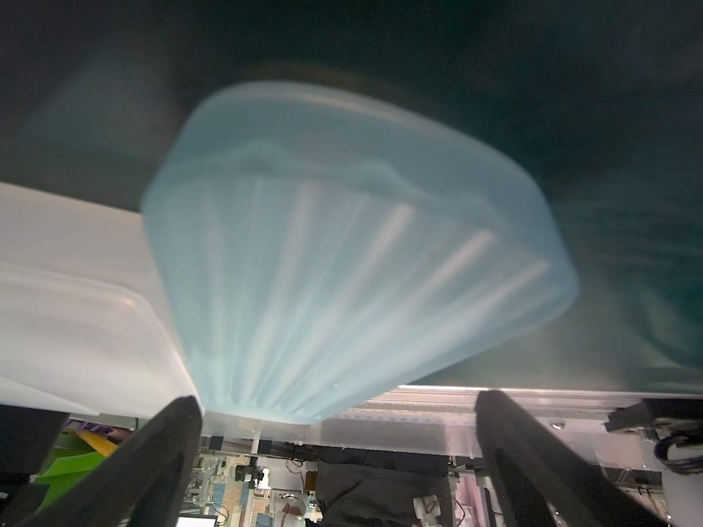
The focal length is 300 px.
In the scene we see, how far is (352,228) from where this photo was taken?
0.068m

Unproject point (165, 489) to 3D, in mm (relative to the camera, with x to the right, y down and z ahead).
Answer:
(-52, 59, 81)

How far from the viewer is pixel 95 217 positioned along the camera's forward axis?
0.230 ft

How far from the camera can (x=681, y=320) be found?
0.106 meters

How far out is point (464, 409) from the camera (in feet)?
0.755

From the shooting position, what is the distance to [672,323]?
0.352ft

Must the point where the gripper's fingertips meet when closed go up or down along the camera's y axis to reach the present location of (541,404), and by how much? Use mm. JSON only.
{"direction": "down", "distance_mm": 40}

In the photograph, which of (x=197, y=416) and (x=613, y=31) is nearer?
(x=613, y=31)

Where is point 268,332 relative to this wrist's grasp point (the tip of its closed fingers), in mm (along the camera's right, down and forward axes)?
(-25, -23, 13)

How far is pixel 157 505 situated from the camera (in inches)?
3.12

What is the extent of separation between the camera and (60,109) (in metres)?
0.048

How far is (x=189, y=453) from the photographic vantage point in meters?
0.090

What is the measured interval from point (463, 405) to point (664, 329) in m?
0.134

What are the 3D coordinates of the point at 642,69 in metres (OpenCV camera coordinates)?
(0.041, -0.026, 0.044)

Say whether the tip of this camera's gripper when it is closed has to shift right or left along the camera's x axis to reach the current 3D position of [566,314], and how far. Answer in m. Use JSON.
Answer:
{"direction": "right", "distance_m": 0.078}

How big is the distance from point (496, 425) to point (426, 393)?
11.2 centimetres

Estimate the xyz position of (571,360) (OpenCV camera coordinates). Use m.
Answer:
(0.097, 0.040, 0.139)

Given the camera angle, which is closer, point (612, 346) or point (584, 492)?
point (584, 492)

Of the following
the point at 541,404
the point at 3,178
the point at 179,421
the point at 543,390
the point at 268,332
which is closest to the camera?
the point at 3,178

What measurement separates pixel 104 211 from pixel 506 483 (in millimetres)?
126

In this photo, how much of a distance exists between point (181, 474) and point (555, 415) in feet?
0.804

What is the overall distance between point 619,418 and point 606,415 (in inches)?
0.42

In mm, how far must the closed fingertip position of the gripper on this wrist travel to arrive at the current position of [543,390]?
143

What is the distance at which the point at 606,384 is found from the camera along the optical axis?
0.541ft

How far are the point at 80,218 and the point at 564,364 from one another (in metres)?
0.190

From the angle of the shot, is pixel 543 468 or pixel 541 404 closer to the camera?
pixel 543 468

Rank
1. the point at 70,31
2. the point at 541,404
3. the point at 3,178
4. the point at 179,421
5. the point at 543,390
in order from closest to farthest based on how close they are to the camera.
the point at 70,31 → the point at 3,178 → the point at 179,421 → the point at 543,390 → the point at 541,404
